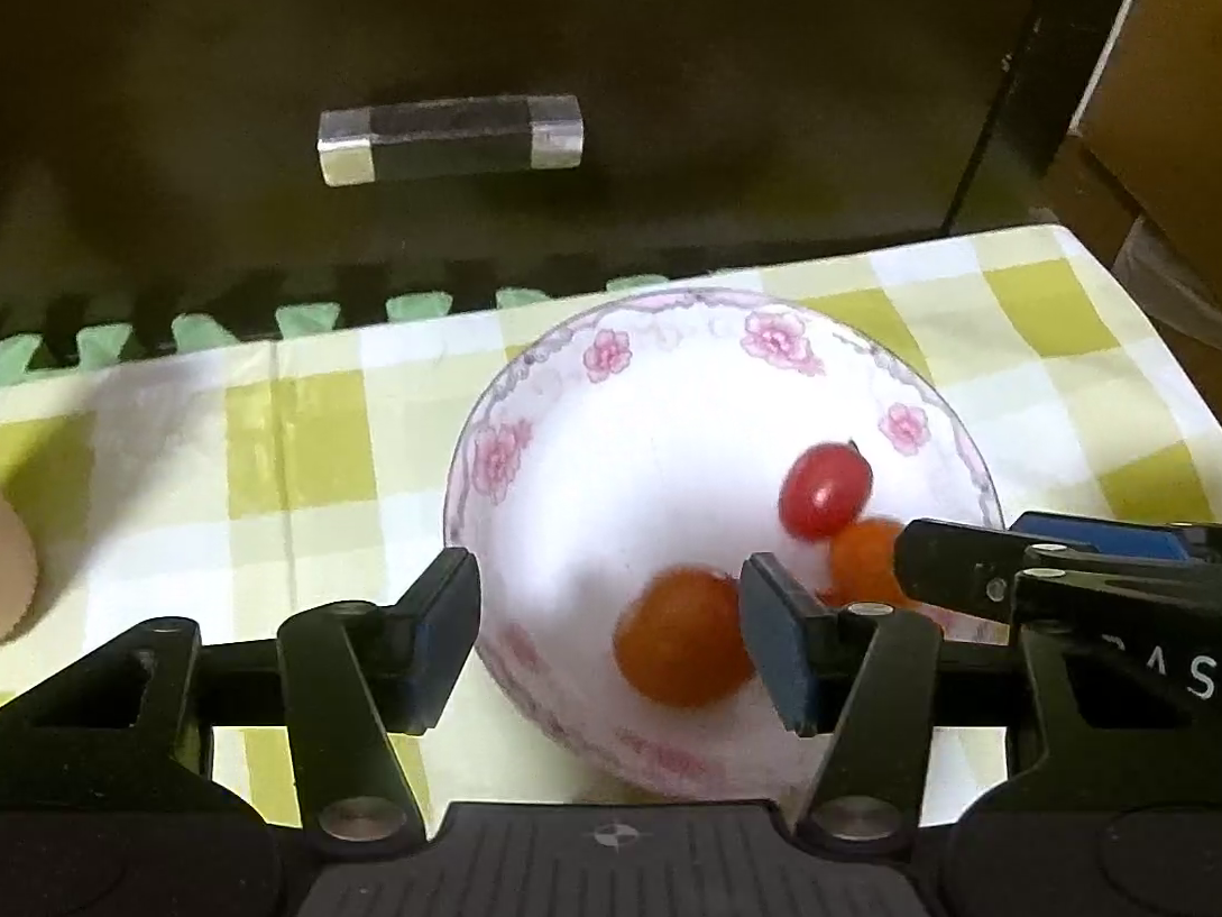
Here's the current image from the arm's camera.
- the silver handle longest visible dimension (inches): 3.6
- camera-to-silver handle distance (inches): 10.7
